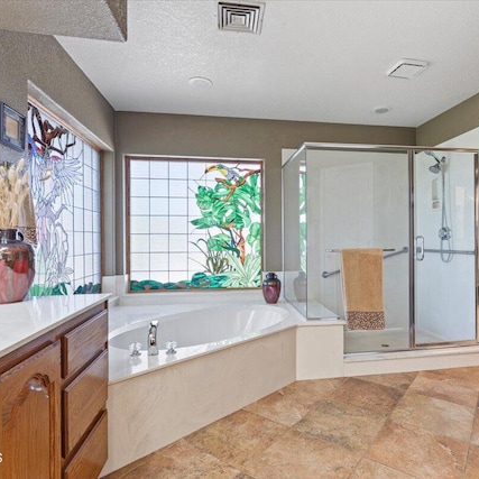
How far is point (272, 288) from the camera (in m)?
3.31
